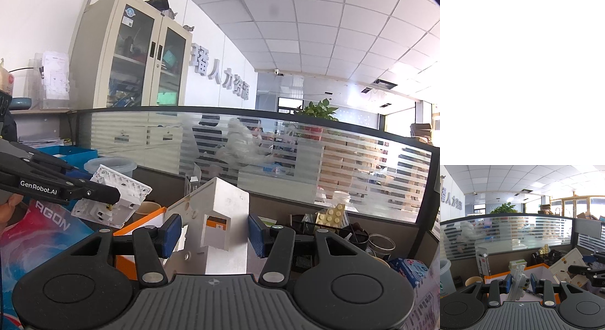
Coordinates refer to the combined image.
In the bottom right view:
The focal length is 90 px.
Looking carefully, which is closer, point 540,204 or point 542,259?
point 542,259

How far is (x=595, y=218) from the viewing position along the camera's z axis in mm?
2626

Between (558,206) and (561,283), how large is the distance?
18.240 ft

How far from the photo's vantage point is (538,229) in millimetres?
581

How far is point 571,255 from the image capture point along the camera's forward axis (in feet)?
0.62

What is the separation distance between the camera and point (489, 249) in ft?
1.65

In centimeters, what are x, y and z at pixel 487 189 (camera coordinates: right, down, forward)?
(-160.4, -276.9, 361.5)

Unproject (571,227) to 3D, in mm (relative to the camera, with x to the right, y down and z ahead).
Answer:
(393, -168, 682)

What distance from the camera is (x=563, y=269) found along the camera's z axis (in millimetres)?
193

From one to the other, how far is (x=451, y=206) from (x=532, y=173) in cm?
276.5

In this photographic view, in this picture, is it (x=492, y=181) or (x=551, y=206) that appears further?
(x=551, y=206)

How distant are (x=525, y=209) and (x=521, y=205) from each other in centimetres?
36.0

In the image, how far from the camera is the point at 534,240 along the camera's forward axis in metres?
0.59

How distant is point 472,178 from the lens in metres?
2.23

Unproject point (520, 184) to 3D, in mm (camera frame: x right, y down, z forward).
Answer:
(-82, -2754, 3502)

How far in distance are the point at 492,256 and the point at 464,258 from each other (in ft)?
0.54

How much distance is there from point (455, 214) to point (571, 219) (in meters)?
3.48

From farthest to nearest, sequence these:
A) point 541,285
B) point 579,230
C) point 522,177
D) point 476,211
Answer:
point 476,211 > point 522,177 > point 579,230 > point 541,285

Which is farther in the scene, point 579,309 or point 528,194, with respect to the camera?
point 528,194

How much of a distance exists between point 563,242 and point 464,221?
686mm

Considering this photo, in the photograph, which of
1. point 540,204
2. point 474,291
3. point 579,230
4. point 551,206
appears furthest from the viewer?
point 540,204

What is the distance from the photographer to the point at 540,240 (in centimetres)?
60.5

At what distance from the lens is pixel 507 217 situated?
1.613 feet
